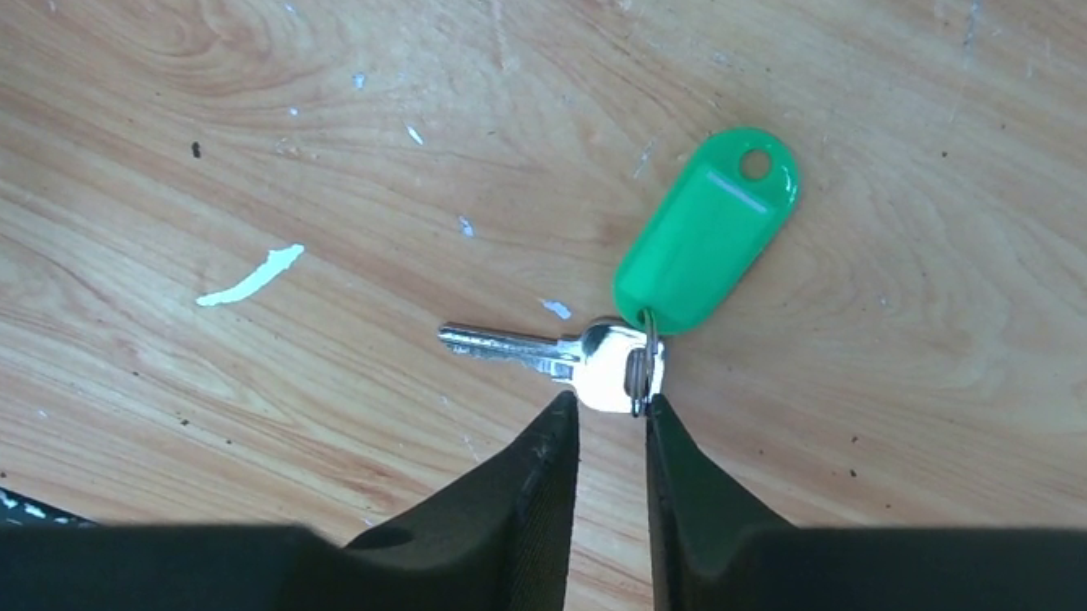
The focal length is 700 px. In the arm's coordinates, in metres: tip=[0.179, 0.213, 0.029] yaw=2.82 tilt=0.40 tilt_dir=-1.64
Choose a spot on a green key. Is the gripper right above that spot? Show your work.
Green key: pixel (728, 203)
Going straight down, the gripper lands at: (616, 386)
Error right in the image: about 0.022 m
Error up in the image: about 0.042 m
Image right, in the arm's axes = (cos(yaw), sin(yaw)) = (cos(2.82), sin(2.82)) = (-0.949, 0.316)
Image up, in the arm's axes = (-sin(yaw), cos(yaw)) = (-0.316, -0.949)
Move = error right * image right + error up * image up = 0.022 * (-0.949, 0.316) + 0.042 * (-0.316, -0.949) = (-0.034, -0.033) m
Target = tip + move = (0.179, 0.213) + (-0.034, -0.033) = (0.145, 0.180) m
Distance to move = sqrt((-0.034)^2 + (-0.033)^2) = 0.047 m
Lined up (within 0.02 m)? 0.047 >= 0.02, so no
